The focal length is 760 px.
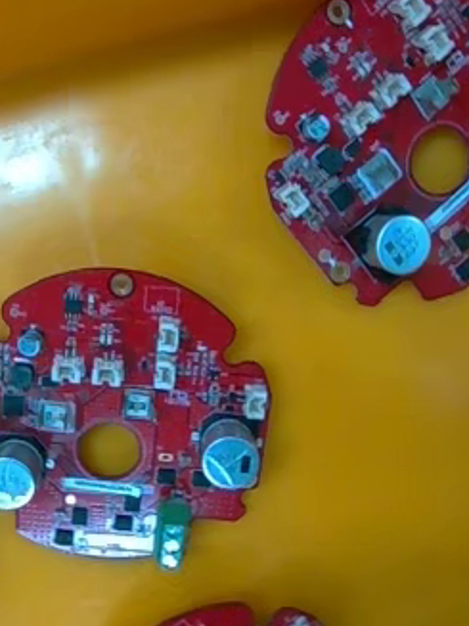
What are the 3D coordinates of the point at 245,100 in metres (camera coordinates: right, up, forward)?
(0.003, 0.060, 0.223)

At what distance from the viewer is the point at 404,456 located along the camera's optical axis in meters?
0.23

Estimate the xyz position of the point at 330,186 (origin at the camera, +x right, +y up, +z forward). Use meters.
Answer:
(0.027, 0.035, 0.218)

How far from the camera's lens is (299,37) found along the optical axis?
0.690 feet

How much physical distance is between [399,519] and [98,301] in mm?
117

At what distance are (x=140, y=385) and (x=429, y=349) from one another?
8.9 cm

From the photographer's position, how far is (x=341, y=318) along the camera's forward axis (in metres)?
0.23

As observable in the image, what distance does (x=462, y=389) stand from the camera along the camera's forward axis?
23.6 cm

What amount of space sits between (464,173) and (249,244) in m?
0.07

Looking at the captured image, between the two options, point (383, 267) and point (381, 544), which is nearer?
point (383, 267)

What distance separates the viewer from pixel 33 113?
0.22 meters

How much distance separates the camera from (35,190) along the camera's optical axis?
0.717 ft

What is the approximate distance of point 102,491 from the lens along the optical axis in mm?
221

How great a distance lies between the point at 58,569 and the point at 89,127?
134 mm

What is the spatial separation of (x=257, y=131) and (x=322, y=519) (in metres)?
0.12

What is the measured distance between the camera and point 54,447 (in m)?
0.22

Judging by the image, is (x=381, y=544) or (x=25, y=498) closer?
(x=25, y=498)

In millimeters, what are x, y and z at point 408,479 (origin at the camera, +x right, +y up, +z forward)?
(55, -53, 236)

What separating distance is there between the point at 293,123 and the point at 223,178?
0.03m

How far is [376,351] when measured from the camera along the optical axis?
232 millimetres
